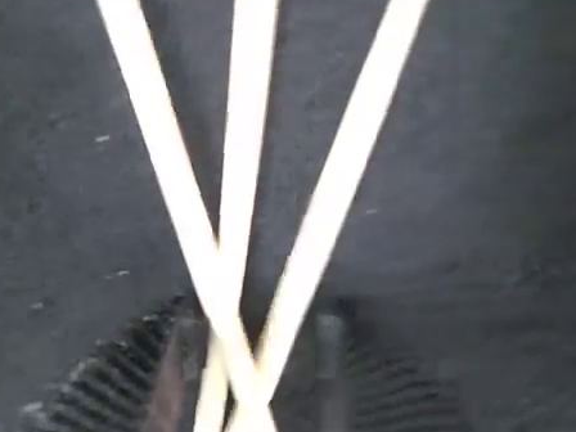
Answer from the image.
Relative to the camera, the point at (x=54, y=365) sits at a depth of 122 millimetres.
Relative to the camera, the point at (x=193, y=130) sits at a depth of 106 millimetres.
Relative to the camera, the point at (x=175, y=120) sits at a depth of 105 millimetres.
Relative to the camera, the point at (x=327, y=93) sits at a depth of 103 millimetres.
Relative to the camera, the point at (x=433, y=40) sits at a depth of 99 millimetres.
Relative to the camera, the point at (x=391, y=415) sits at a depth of 94 millimetres.
